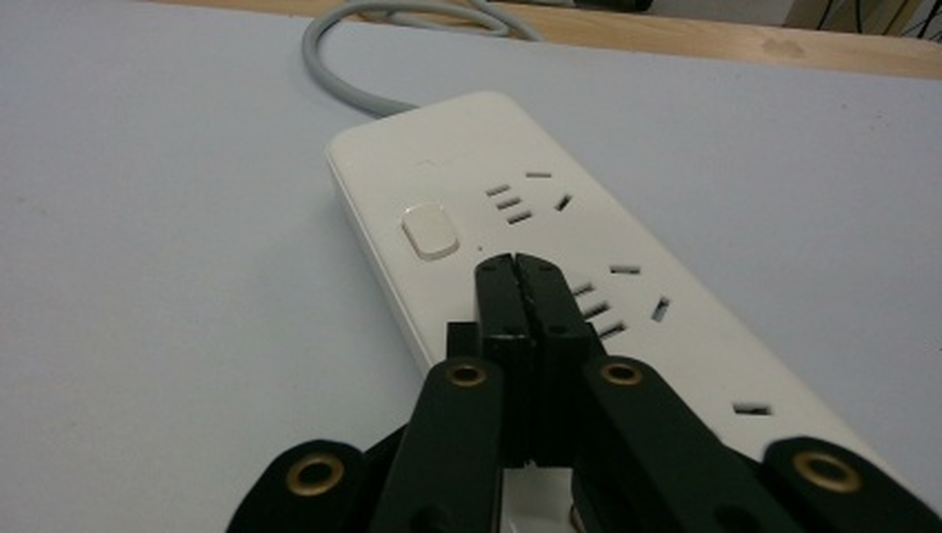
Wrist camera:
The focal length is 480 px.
Q1. Estimate the white switch @ 427,225's real width, not how big it looks in the image. Answer in inches.
A1. approximately 0.5 inches

